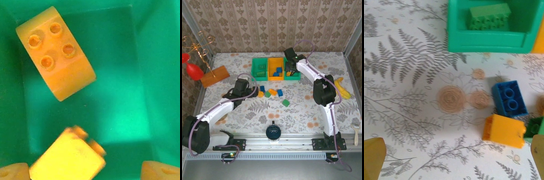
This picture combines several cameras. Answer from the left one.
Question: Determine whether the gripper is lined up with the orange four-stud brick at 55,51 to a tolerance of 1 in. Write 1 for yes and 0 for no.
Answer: 0

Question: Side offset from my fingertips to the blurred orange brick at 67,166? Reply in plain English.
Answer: The arm's lateral step to align the jaws with the blurred orange brick at 67,166 is 1.1 cm to the left.

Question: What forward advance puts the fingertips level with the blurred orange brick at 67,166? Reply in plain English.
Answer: Depth-wise, along the approach, the blurred orange brick at 67,166 lies in front of the fingers by 3.5 cm.

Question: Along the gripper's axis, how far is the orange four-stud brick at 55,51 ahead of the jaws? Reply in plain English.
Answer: For the fingertips to be even with the orange four-stud brick at 55,51, the arm must advance 6.7 cm.

